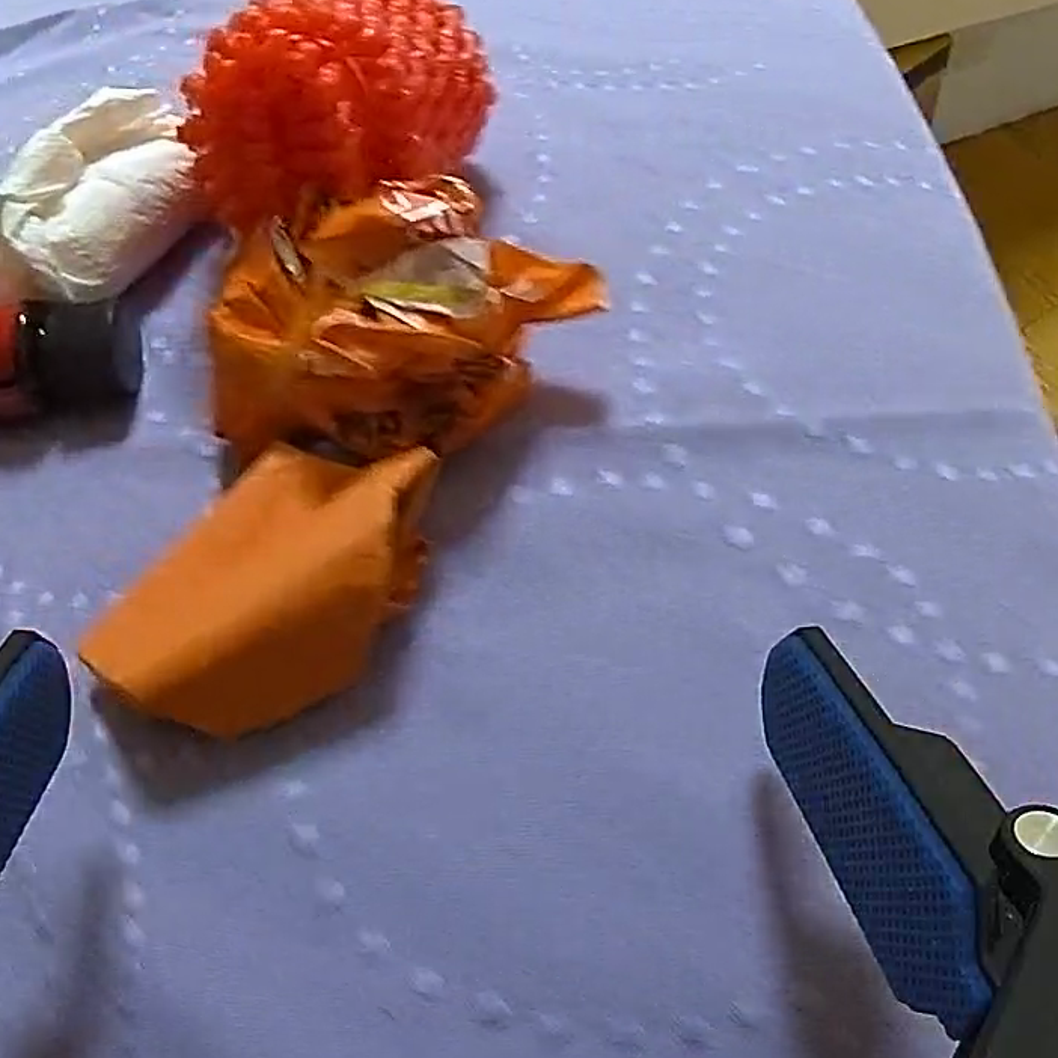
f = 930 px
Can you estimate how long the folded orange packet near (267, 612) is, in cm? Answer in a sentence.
In real life, the folded orange packet near (267, 612) is about 6 cm long.

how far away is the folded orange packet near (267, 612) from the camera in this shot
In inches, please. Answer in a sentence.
In this image, the depth of the folded orange packet near (267, 612) is roughly 5 in.

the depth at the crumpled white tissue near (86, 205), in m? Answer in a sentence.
From the lens, the crumpled white tissue near (86, 205) is about 0.18 m away.

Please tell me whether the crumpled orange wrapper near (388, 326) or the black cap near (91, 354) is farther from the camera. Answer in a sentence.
Of the crumpled orange wrapper near (388, 326) and the black cap near (91, 354), the more remote from the camera is the black cap.

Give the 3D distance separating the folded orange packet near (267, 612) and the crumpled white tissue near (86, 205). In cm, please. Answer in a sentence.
The estimated distance from the crumpled white tissue near (86, 205) to the folded orange packet near (267, 612) is 10 cm.

